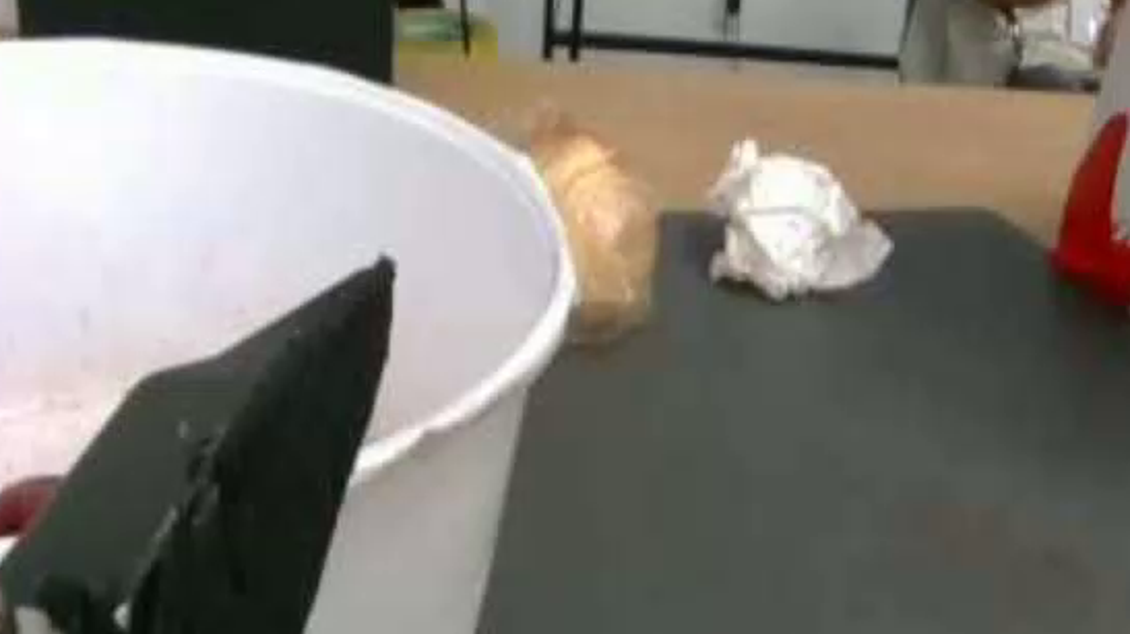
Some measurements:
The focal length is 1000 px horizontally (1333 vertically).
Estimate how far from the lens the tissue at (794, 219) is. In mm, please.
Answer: Close to 504 millimeters.
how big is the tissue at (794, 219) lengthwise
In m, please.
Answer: Roughly 0.092 meters.
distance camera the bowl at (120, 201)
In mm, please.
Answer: Around 322 millimeters.
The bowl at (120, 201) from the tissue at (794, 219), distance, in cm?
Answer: Just about 29.8 centimeters.
